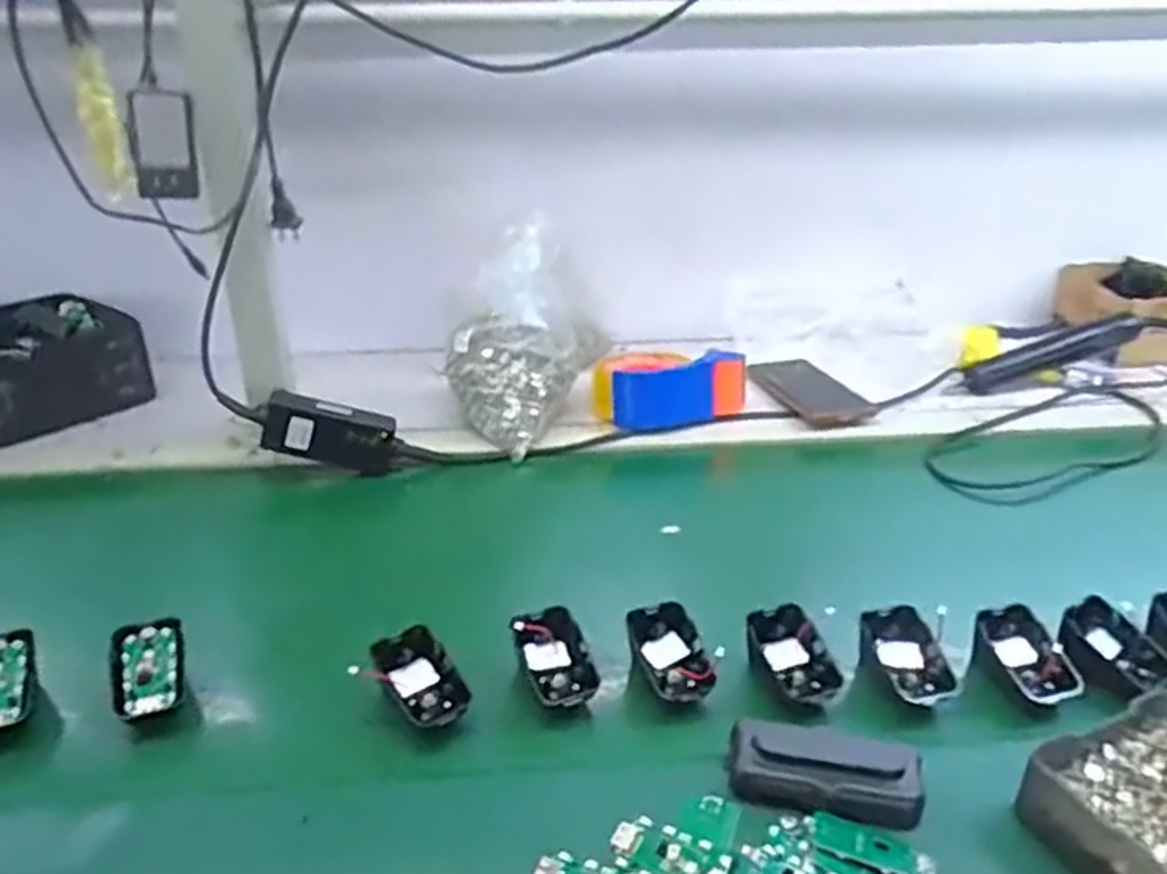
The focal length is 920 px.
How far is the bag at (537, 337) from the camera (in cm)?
89.8
